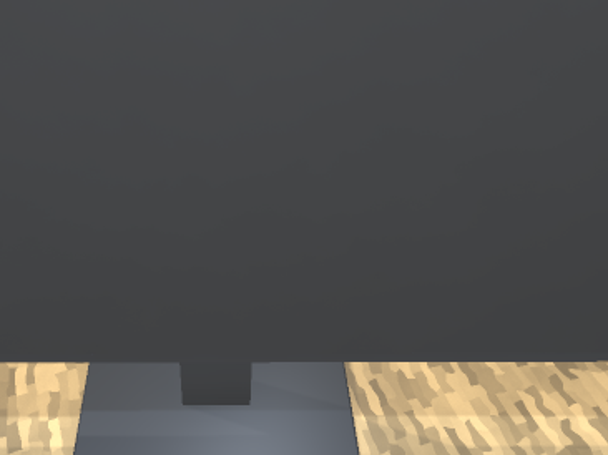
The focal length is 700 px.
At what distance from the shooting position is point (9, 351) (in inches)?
19.49

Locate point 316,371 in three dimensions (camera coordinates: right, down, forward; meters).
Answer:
(0.009, 0.121, 0.611)

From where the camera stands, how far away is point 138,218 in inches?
16.57

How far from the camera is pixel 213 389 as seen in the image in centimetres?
56.1

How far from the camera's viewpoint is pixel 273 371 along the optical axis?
0.61 meters

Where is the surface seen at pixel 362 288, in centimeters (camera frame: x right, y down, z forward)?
(3.8, 4.0, 48.0)

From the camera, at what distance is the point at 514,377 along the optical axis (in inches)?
25.09

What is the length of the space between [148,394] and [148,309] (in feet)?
0.43

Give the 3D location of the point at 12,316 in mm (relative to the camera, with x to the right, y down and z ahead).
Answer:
(-201, 62, 470)

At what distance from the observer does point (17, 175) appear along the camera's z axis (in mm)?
390

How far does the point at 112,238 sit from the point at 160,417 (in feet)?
0.65

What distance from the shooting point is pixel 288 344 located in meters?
0.51

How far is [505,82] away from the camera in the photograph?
381 millimetres

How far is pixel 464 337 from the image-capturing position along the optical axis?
0.52 m
